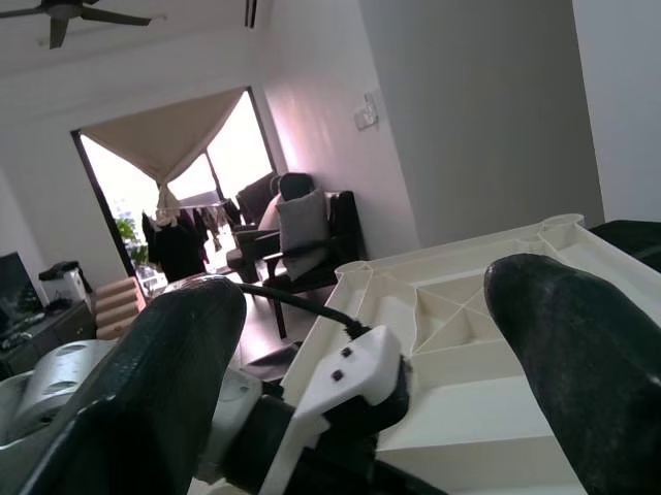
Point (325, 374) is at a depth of 19.9 cm.
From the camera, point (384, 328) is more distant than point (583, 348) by 13.3 cm.
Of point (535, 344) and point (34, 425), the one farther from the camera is point (34, 425).
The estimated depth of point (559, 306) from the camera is 7.2 cm.
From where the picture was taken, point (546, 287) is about 7.7 cm away.
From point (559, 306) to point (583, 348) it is 0.7 cm.
